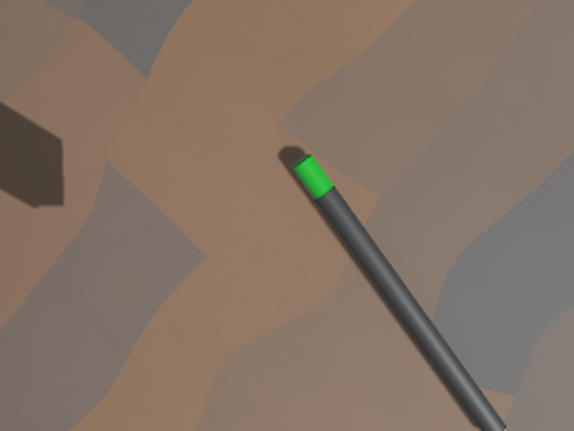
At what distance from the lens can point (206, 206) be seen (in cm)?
20.8

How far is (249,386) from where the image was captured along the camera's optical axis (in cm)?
21.7

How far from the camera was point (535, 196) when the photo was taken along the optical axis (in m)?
0.217

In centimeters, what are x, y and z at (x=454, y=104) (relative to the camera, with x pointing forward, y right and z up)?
(21.1, 5.8, 3.9)

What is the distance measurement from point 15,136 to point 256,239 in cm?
9.1

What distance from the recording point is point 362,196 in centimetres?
21.2

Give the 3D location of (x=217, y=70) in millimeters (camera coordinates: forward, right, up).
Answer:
(202, -24, 50)

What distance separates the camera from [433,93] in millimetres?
209

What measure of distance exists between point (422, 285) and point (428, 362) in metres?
0.030

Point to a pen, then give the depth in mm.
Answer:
(403,303), 209 mm

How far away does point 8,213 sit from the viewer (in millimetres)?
203

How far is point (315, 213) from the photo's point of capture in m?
0.211

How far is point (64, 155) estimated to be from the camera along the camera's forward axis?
0.202 m
